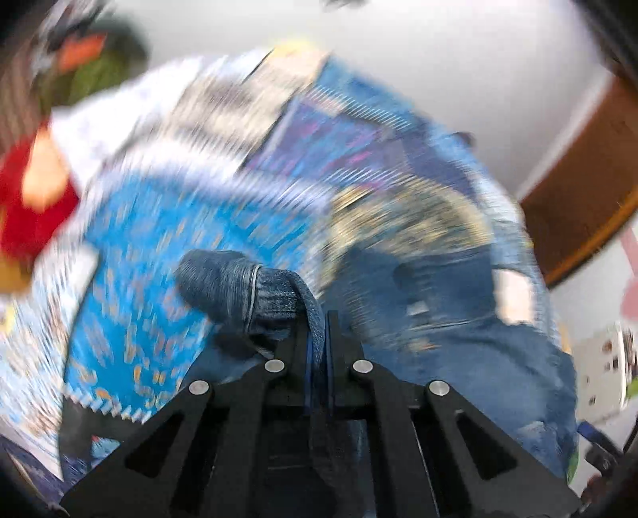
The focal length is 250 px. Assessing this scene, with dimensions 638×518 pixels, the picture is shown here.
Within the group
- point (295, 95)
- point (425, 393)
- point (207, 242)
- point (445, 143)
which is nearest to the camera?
point (425, 393)

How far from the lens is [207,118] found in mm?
329

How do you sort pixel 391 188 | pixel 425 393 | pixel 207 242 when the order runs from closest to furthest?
pixel 425 393, pixel 207 242, pixel 391 188

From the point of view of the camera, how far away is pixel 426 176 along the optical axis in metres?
0.364

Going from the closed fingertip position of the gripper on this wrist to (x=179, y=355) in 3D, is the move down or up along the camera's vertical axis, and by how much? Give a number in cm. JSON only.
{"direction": "down", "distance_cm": 6.2}

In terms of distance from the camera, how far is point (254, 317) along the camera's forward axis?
0.439ft

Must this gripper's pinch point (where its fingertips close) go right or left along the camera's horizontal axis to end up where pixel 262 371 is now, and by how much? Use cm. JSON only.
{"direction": "left", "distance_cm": 1.9}

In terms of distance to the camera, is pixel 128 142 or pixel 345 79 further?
pixel 345 79

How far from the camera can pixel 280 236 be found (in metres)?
0.275

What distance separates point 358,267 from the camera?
0.791ft

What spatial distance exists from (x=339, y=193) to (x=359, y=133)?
237 mm

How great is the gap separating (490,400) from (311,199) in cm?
32.2

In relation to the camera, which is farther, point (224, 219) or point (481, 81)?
point (481, 81)

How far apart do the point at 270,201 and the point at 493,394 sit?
0.352 m

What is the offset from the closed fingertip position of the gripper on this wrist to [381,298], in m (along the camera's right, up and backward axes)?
(0.059, -0.005, -0.100)

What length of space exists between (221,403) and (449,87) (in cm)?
166.8

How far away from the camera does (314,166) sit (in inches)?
12.99

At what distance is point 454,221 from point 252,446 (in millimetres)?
341

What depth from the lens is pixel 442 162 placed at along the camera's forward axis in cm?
44.1

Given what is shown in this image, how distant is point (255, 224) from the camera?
0.899 feet

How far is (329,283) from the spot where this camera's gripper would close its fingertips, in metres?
0.116

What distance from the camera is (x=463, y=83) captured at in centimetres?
101.2

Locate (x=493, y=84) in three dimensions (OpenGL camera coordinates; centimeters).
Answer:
(109.1, 109.0, -95.4)

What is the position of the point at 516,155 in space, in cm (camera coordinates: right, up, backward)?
(160.2, 82.5, -138.3)

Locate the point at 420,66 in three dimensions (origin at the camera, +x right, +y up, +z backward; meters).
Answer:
(0.559, 1.066, -0.978)

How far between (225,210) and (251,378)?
0.783 ft

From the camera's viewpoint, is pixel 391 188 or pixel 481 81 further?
pixel 481 81
